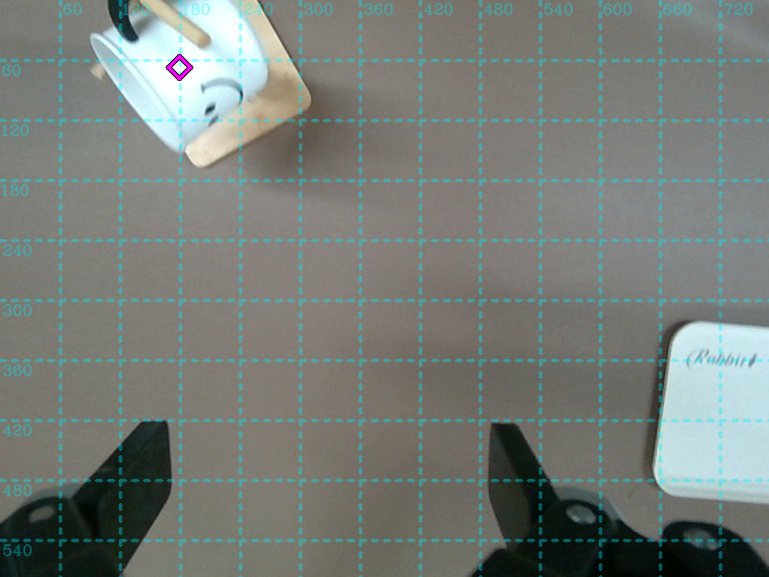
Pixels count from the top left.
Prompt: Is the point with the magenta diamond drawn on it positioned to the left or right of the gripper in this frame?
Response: Hmm, left.

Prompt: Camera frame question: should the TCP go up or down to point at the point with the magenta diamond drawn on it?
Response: Shift up, then it points at the point with the magenta diamond drawn on it.

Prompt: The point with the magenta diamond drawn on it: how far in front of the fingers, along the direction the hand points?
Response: 20.2 cm ahead.

